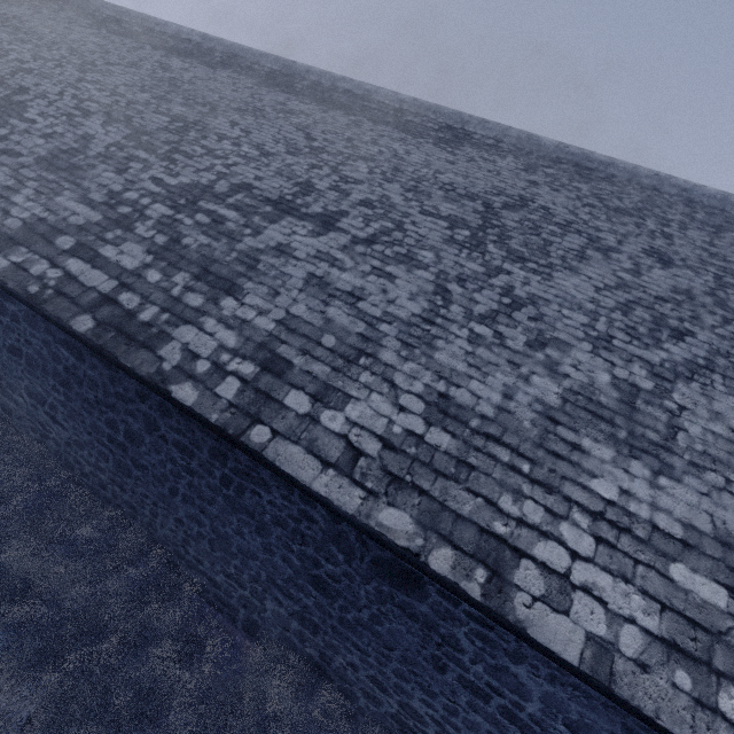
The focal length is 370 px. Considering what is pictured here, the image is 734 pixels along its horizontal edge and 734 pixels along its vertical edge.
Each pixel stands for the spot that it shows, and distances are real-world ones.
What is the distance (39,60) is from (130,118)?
14.4 ft

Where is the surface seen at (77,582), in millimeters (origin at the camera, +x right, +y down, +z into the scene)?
(-3837, 2850, 4863)

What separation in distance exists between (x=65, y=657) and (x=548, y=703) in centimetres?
516

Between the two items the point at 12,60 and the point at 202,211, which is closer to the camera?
the point at 202,211

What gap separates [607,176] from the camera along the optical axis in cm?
788

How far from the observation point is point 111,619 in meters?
4.44

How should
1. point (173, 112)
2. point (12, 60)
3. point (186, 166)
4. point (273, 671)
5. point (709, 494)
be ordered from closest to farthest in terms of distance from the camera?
point (709, 494)
point (273, 671)
point (186, 166)
point (173, 112)
point (12, 60)

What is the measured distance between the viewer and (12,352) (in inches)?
242

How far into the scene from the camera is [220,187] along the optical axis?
7137mm

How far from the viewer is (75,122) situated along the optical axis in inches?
327

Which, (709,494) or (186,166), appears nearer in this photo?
(709,494)

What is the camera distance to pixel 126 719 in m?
3.70

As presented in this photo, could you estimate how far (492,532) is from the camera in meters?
3.96

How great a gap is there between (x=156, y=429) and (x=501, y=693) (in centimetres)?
526

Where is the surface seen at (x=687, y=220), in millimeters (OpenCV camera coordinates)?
(6193, -2825, 7090)

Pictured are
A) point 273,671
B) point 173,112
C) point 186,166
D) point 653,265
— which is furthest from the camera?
point 173,112

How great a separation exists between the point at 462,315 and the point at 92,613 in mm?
6072

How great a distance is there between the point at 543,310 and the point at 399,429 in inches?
118

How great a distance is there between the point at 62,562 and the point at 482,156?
1038 cm

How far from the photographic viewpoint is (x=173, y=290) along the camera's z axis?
221 inches

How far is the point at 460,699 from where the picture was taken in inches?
161

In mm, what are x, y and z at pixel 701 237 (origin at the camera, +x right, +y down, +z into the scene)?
(6188, -2388, 6793)

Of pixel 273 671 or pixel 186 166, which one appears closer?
pixel 273 671
